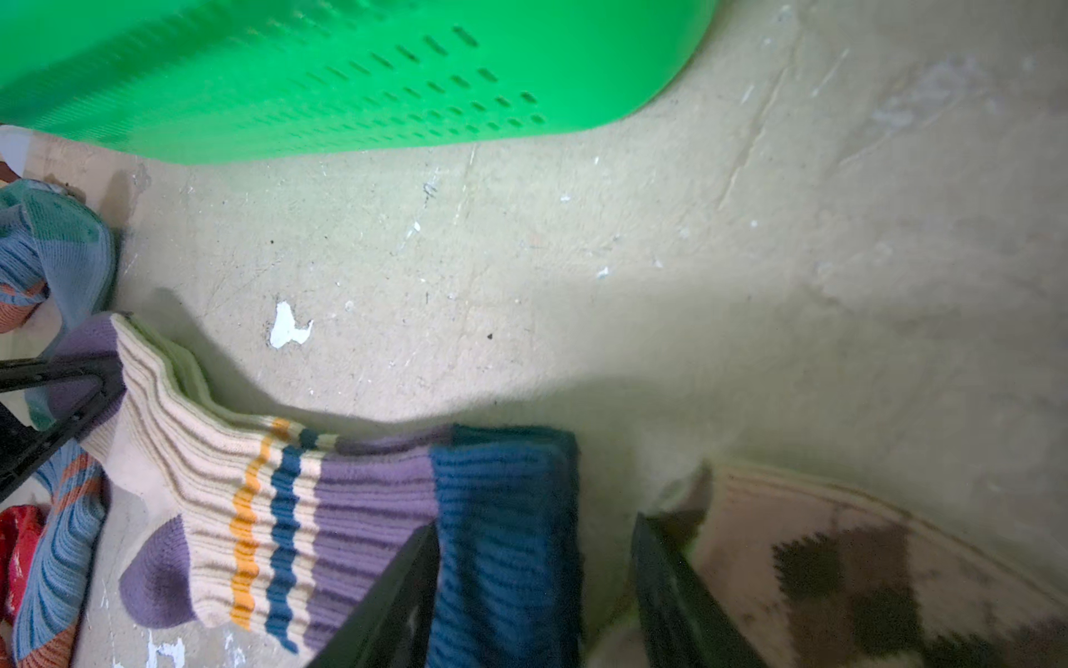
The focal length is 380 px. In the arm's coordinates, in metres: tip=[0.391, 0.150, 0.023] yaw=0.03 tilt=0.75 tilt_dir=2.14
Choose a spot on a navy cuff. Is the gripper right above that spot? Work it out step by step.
Navy cuff: pixel (502, 521)
Where the gripper would land: (537, 543)
Error right in the image ≈ -0.010 m
Error up in the image ≈ 0.004 m
Image right, in the arm's axes = (cos(yaw), sin(yaw)) = (cos(0.03), sin(0.03)) = (1.000, 0.030)
Image up, in the arm's axes = (-sin(yaw), cos(yaw)) = (-0.030, 1.000)
Move = error right × image right + error up × image up = -0.010 × (1.000, 0.030) + 0.004 × (-0.030, 1.000) = (-0.010, 0.004) m
New position = tip + move = (0.391, 0.150) + (-0.010, 0.004) = (0.381, 0.154) m
Length of the move = √((-0.010)² + 0.004²) = 0.011 m
Lined up (within 0.02 m)? 0.011 < 0.02, so yes
